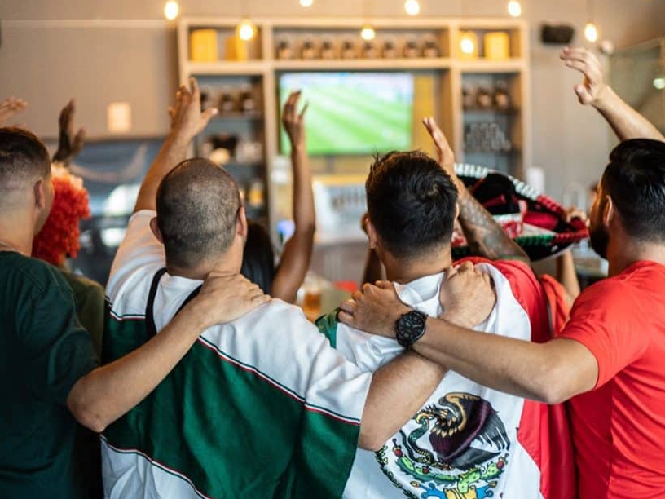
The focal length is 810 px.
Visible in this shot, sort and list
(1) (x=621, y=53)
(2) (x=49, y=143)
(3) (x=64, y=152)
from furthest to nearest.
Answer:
(1) (x=621, y=53) → (2) (x=49, y=143) → (3) (x=64, y=152)

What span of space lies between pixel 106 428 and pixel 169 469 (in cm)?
19

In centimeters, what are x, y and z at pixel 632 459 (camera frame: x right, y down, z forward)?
(61, 43, 165)

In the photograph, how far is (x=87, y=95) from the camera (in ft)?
21.5

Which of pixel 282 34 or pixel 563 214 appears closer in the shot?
pixel 563 214

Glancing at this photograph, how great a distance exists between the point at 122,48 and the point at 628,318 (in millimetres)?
5821

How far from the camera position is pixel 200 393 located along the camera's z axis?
1592 mm

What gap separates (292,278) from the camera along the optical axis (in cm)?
227

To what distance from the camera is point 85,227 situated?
587 centimetres

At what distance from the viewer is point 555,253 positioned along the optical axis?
2.37 meters

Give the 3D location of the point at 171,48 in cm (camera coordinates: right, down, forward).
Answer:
(-134, -167, 667)

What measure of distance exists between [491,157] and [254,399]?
6212 mm

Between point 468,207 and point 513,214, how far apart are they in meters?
0.42

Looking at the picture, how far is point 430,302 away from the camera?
1603mm

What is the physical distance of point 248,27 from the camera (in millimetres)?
4751

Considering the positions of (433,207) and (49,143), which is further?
(49,143)

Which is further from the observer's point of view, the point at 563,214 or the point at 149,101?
the point at 149,101

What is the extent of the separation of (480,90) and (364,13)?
122cm

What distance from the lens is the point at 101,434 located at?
177cm

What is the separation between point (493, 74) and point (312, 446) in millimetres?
6297

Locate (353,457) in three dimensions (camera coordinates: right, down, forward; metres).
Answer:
(0.04, 0.38, 1.49)

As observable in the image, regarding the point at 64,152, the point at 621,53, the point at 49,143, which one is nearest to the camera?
the point at 64,152

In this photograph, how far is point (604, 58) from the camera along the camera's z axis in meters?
7.73
